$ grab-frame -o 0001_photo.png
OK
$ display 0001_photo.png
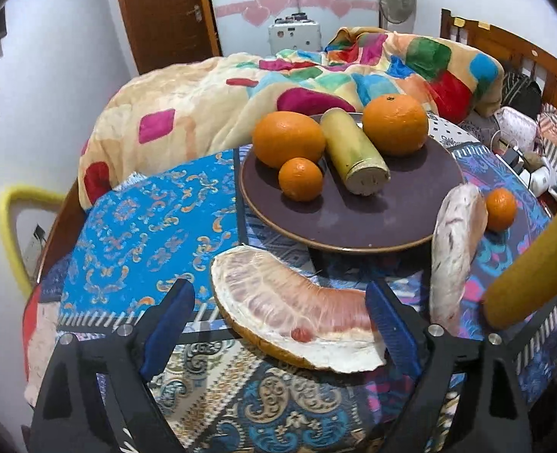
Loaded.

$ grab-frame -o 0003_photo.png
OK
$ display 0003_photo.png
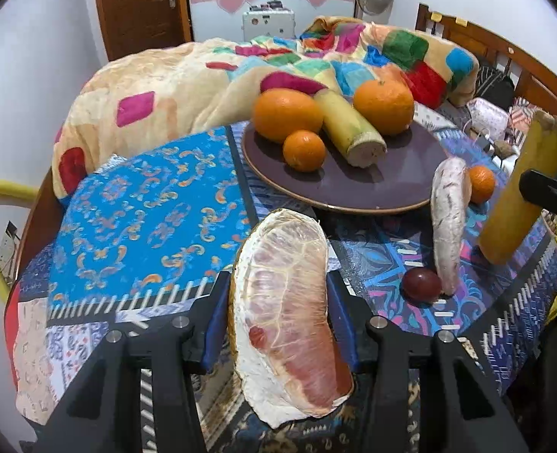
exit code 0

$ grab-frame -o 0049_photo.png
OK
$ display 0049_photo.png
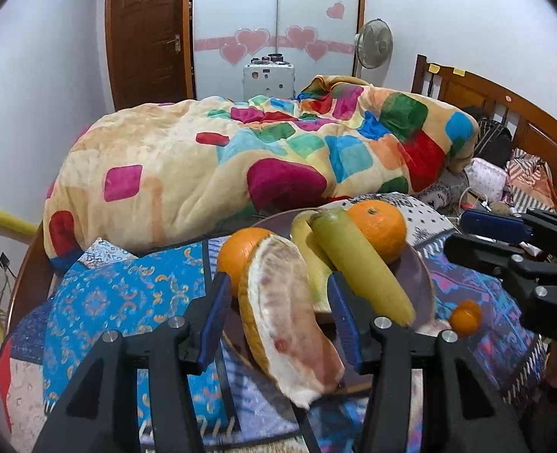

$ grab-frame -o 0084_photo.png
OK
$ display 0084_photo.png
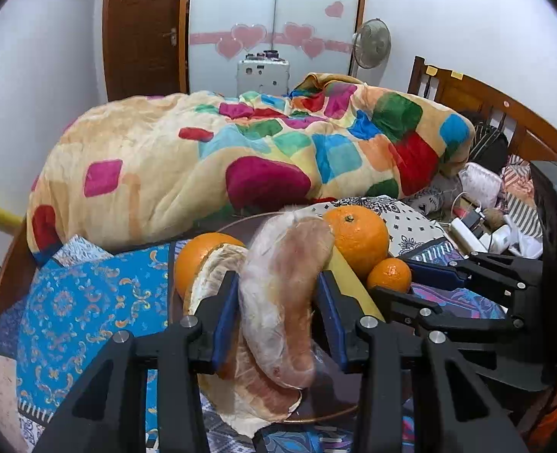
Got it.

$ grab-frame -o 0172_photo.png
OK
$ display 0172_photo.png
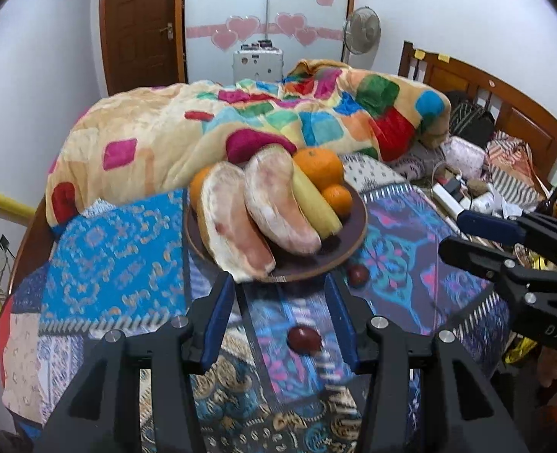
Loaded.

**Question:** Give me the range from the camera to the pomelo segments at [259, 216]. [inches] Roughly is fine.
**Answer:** 7

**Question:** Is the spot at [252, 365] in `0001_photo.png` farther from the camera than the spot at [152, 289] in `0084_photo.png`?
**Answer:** no

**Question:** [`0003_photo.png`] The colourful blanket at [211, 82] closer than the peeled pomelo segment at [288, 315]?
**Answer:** no

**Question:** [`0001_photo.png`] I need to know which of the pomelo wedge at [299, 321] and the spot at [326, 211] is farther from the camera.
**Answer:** spot at [326, 211]

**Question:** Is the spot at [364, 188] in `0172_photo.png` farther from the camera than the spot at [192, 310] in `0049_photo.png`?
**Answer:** yes

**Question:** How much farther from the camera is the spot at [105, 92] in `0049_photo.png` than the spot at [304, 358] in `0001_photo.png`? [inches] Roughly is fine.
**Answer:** 62

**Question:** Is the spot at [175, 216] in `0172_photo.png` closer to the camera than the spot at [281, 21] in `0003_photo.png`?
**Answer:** yes

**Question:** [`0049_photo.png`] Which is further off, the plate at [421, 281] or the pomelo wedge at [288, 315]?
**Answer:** plate

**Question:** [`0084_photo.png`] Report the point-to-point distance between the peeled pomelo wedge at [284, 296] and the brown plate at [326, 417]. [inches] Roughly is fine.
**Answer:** 3

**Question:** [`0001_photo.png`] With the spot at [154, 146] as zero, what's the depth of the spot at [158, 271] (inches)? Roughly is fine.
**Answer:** -10

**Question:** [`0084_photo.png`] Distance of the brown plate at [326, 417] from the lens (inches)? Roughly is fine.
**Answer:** 4

